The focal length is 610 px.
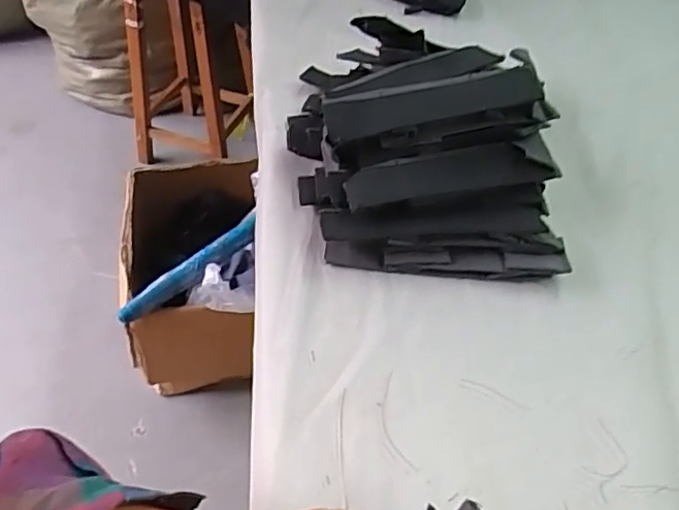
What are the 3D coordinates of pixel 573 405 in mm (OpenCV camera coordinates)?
(167, 107, 433)

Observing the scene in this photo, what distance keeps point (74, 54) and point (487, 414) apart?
1.771 metres

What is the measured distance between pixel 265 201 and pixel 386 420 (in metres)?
0.233

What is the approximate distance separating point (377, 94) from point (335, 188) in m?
0.091

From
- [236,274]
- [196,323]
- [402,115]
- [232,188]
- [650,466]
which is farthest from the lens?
[232,188]

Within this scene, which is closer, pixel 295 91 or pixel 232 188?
pixel 295 91

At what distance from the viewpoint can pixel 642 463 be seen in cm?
40.2

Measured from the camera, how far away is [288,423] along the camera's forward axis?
42.0 cm

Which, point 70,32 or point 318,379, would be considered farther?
point 70,32

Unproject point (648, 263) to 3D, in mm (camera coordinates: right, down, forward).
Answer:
(263, 7, 516)

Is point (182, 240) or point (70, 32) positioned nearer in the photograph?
point (182, 240)

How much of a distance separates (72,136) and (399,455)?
168.2cm

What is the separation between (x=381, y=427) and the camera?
1.354 feet

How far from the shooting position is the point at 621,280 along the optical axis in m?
0.506

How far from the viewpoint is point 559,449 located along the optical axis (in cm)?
41.2

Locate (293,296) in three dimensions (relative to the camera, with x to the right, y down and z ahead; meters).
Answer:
(-0.037, 0.033, 0.483)

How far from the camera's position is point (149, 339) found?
1.064 m

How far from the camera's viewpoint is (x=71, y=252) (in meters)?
1.560

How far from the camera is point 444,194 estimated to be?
507 millimetres

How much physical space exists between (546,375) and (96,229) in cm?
140.7

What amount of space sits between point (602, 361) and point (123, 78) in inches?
65.99

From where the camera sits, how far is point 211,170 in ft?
4.367

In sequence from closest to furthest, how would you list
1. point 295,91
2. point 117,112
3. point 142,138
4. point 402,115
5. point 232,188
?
point 402,115 < point 295,91 < point 232,188 < point 142,138 < point 117,112
